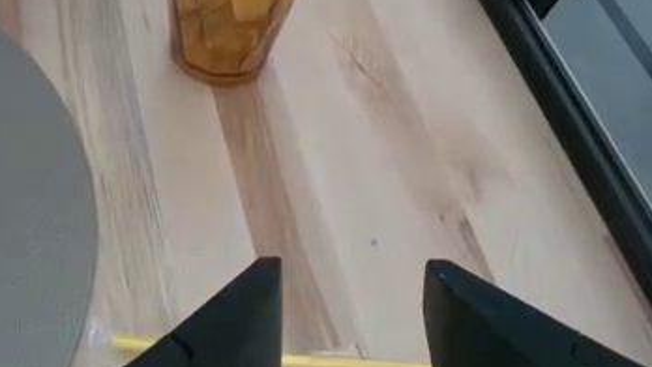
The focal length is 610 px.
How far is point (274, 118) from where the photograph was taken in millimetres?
390

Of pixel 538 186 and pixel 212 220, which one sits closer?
pixel 212 220

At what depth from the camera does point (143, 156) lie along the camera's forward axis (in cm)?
35.0

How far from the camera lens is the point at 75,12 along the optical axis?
0.394m

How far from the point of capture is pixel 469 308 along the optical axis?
0.085m

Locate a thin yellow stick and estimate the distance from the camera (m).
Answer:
[356,366], 0.315 m

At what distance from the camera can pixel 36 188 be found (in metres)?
0.318

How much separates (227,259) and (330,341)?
2.76 inches

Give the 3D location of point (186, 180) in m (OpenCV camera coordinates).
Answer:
(-0.081, -0.002, 0.349)

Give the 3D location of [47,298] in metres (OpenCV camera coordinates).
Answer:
(-0.136, 0.056, 0.292)

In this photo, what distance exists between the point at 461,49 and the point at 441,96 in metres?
0.059

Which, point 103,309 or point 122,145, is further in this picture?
point 122,145

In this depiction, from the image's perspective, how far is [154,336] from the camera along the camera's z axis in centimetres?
29.8

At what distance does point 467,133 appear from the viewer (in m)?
0.429

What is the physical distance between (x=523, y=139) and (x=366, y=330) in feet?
0.648

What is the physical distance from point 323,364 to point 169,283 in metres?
0.089

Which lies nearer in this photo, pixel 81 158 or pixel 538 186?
pixel 81 158

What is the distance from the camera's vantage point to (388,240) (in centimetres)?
36.4
